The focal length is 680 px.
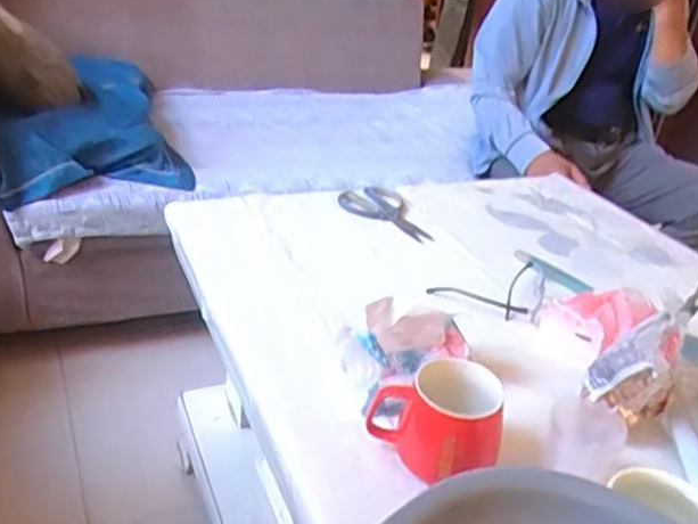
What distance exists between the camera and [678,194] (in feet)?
5.39

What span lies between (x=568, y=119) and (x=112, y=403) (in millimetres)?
1217

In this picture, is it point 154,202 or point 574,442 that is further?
point 154,202

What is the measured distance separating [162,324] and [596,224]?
94.3 cm

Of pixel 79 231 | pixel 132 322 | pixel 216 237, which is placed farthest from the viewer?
pixel 132 322

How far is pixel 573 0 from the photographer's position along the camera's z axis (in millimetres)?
1472

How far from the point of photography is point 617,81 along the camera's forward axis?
1626mm

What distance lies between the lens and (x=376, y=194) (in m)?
1.15

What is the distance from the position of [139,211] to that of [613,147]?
1144 millimetres

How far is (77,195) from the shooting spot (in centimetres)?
129.1

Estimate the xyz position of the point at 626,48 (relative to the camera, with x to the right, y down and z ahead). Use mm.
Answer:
(639, -491, 1562)

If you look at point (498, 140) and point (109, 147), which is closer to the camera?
point (109, 147)

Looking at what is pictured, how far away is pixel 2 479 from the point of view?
4.218ft

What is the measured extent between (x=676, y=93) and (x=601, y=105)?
165mm

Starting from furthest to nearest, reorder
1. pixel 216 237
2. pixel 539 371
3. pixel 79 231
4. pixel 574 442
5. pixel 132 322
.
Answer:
pixel 132 322 → pixel 79 231 → pixel 216 237 → pixel 539 371 → pixel 574 442

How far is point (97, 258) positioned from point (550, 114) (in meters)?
1.05

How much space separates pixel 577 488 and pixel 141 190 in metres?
1.09

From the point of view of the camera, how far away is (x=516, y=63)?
1566 mm

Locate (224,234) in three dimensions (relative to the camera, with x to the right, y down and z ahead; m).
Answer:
(-0.193, -0.043, 1.058)

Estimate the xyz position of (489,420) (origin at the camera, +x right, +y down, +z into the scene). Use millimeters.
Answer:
(119, 134, 574)

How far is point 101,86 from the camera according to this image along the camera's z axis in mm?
1588

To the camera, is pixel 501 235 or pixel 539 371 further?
pixel 501 235

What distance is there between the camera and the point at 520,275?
93.8 cm
